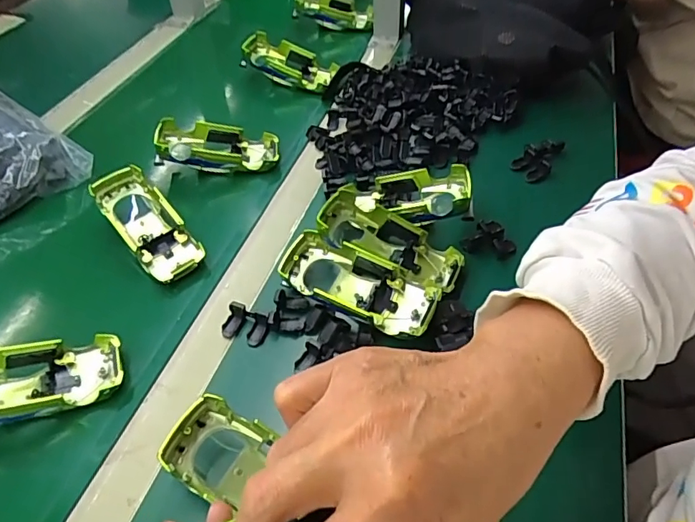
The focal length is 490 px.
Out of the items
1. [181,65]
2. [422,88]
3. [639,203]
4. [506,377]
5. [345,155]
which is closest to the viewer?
[506,377]

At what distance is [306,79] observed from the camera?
0.672 m

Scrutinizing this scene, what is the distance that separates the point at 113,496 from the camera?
331 millimetres

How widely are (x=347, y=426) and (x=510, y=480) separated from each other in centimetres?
6.9

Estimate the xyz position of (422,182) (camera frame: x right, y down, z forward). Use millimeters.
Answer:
(74, -78, 486)

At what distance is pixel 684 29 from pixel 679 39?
21 mm

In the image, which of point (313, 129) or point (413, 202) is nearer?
point (413, 202)

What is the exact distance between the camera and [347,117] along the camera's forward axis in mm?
602

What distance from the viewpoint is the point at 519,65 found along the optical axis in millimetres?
593

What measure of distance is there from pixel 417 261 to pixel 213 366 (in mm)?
201

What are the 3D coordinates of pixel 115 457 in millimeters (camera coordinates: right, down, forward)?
(-164, 138, 347)

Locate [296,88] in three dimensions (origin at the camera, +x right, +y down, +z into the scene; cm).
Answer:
(-7.0, -23.6, 67.5)

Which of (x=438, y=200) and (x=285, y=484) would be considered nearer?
(x=285, y=484)

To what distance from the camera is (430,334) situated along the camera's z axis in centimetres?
38.8

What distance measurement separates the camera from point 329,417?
0.649ft

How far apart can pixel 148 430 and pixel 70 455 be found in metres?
0.066

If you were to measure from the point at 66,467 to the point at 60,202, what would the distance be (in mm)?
312

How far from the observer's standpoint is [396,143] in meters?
0.554

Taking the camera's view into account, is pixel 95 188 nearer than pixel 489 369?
No

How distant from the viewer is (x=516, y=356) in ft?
0.714

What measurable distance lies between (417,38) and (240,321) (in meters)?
0.506

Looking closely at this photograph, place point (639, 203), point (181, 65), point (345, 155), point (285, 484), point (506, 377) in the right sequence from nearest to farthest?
point (285, 484), point (506, 377), point (639, 203), point (345, 155), point (181, 65)

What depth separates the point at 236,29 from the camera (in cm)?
106.8
